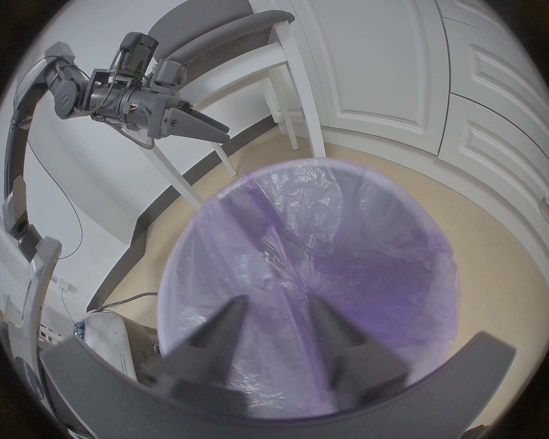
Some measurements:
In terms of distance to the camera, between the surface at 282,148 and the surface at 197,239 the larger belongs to the surface at 282,148.
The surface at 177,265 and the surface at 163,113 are 162 mm apart.
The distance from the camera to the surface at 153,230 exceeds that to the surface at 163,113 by 640 mm.
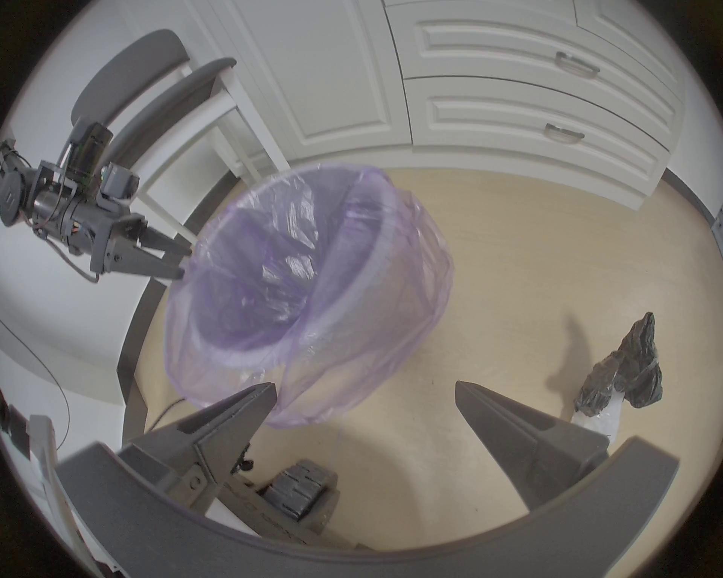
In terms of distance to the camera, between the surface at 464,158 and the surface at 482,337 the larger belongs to the surface at 464,158.
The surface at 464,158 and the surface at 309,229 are 494 mm apart.
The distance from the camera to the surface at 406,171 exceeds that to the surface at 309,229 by 261 mm.
